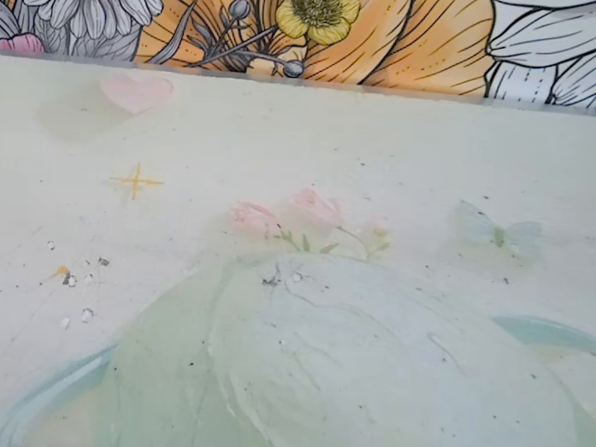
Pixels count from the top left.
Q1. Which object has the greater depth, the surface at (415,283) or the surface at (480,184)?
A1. surface at (480,184)

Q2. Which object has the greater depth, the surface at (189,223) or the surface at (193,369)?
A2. surface at (189,223)

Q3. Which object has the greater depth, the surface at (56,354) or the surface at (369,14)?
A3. surface at (369,14)

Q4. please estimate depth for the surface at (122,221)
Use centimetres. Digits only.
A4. 29.3

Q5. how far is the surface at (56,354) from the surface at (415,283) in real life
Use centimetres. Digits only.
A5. 17.4

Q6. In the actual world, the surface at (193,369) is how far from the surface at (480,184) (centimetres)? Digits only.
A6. 21.6

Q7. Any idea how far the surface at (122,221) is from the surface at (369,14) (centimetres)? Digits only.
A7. 25.3

